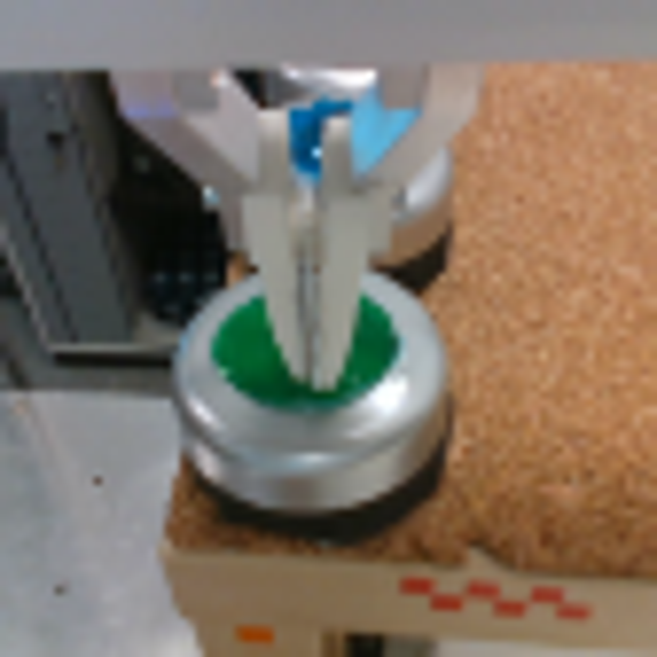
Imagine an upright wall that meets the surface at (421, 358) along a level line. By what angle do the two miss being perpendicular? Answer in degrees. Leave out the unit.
17
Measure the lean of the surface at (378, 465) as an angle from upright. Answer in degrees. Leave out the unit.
11
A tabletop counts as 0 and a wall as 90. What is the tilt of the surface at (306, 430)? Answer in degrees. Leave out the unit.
23
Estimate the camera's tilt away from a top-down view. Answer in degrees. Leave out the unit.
44
